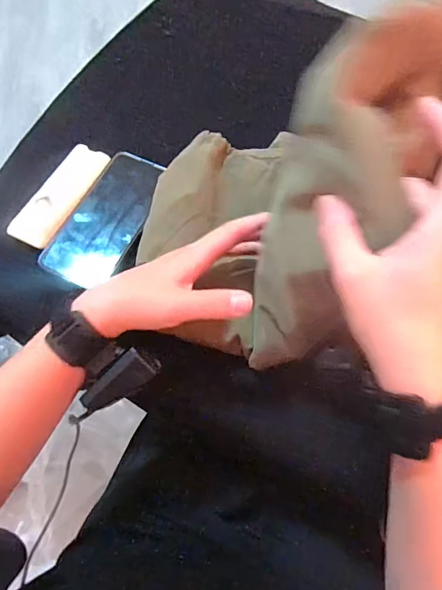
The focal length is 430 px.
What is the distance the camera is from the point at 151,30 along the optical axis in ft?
1.962

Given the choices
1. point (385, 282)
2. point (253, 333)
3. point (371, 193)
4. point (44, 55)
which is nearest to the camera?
point (385, 282)

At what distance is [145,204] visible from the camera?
0.474m

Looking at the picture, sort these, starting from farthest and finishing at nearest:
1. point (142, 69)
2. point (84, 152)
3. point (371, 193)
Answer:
point (142, 69)
point (84, 152)
point (371, 193)

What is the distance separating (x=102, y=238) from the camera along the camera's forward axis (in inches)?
18.17

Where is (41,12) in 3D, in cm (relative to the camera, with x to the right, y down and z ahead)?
(-72.6, -114.5, 179.0)

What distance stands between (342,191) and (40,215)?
0.329 metres

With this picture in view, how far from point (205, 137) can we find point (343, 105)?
245 mm

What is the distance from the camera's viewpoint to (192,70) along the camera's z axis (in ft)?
2.062

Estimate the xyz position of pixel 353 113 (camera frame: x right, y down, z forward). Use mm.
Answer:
(79, -107, 253)

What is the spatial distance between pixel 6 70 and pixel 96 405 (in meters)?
1.652

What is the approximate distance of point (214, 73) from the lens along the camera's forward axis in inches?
25.08

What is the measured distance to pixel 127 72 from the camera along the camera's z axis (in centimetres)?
59.5

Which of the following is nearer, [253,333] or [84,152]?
[253,333]

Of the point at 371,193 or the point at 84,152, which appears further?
the point at 84,152

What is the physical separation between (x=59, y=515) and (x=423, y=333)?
0.825 m

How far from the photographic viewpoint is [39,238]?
0.453 meters

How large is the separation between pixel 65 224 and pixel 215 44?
0.365m

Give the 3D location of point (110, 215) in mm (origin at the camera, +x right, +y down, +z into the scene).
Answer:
(-120, -86, 471)

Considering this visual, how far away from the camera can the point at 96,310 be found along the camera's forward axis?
13.32 inches

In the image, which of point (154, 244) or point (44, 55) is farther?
point (44, 55)

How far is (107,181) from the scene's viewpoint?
484 millimetres

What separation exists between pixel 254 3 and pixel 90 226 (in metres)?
0.418
